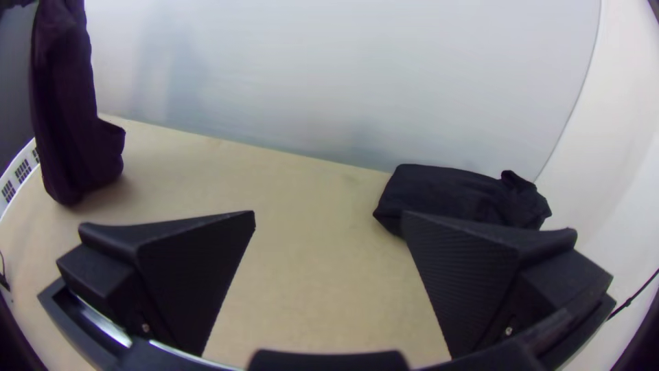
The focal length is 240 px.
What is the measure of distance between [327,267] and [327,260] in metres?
0.011

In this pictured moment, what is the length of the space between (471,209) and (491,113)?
31.1 cm

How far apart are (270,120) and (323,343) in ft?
1.674

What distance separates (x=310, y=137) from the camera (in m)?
0.598

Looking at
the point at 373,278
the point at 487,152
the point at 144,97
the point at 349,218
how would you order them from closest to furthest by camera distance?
the point at 373,278
the point at 349,218
the point at 487,152
the point at 144,97

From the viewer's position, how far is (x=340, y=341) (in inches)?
8.49

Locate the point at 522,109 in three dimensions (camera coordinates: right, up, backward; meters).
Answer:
(0.487, 0.122, -0.443)

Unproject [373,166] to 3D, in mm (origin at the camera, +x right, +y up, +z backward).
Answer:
(114, -24, -621)

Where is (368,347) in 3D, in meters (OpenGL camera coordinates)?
(0.045, -0.226, -0.211)

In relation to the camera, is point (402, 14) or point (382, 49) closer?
point (402, 14)

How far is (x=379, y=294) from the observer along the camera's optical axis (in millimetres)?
271

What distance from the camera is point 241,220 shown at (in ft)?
0.295

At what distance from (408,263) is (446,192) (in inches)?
4.86

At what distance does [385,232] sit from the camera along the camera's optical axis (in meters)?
0.356

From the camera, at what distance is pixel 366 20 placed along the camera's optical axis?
0.414 m

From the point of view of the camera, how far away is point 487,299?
0.045 metres

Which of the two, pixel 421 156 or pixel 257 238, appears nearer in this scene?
pixel 257 238

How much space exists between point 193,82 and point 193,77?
13mm

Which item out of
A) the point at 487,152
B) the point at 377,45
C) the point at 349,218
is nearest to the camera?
the point at 349,218

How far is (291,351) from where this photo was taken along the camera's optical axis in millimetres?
199

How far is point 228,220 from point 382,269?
283 mm

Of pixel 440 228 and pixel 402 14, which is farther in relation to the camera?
pixel 402 14

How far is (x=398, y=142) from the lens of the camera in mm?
567
